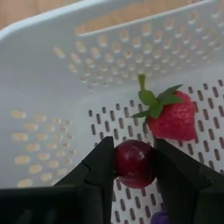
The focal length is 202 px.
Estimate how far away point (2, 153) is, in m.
0.077
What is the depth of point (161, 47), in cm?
10.3
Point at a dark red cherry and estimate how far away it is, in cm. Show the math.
Position in the image: (134, 163)
Edge pixels: (134, 140), (134, 188)
Size in pixels = 188 - 140 = 48 px
True size: about 2.2 cm
Depth = focal length * true size / size in pixels = 202 * 2.2 / 48 = 9.3 cm
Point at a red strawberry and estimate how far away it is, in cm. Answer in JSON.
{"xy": [171, 117], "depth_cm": 11.4}
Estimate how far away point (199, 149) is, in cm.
13.2
